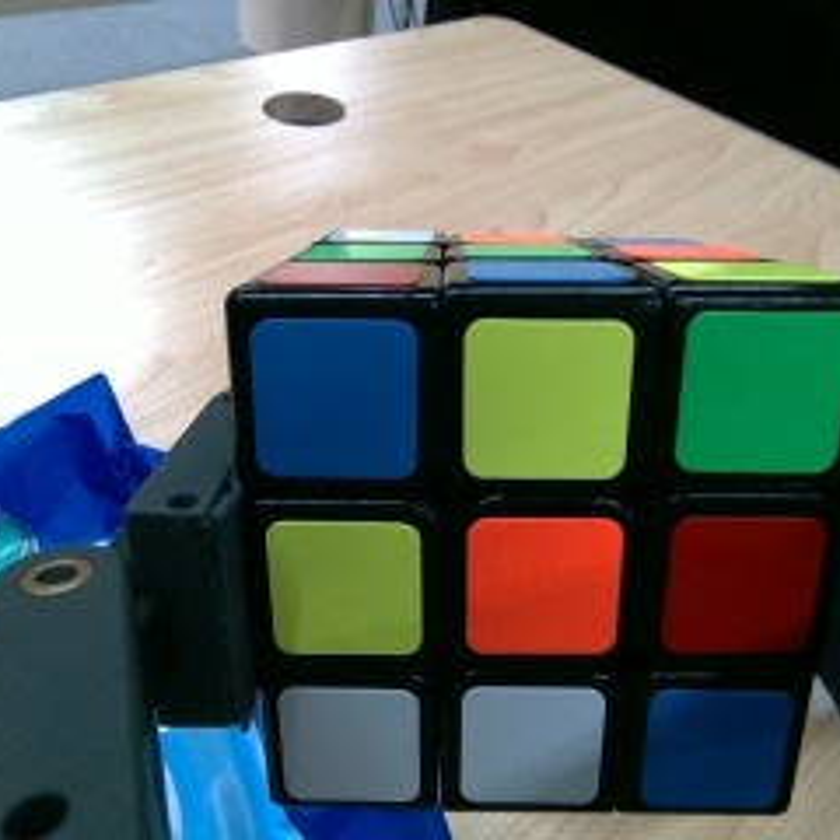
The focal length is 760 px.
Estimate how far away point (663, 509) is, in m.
0.07
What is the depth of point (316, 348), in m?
0.07
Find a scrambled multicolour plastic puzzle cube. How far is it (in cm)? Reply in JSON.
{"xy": [544, 526], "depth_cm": 7.2}
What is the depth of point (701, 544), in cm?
7.2
